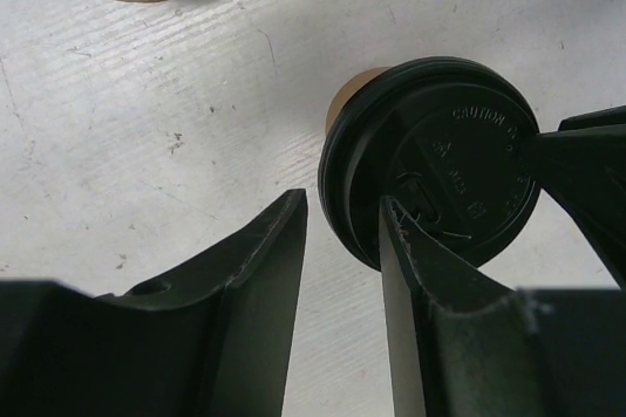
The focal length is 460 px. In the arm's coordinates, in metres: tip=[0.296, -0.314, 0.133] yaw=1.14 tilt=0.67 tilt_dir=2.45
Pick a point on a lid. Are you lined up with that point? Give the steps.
Lid: pixel (435, 164)
Where the gripper would land if it went straight down: (335, 192)
Gap right in the picture ≈ 0.036 m
Gap up in the picture ≈ 0.009 m
Picture right, in the arm's axes = (cos(yaw), sin(yaw)) = (cos(1.14), sin(1.14)) = (0.418, 0.909)
Picture up, in the arm's axes = (-sin(yaw), cos(yaw)) = (-0.909, 0.418)
Move = gap right × picture right + gap up × picture up = 0.036 × (0.418, 0.909) + 0.009 × (-0.909, 0.418) = (0.007, 0.036) m
Goal = tip + move = (0.296, -0.314) + (0.007, 0.036) = (0.303, -0.278) m
Length of the move = √(0.007² + 0.036²) = 0.037 m
Lined up (within 0.02 m)? 0.037 ≥ 0.02, so no
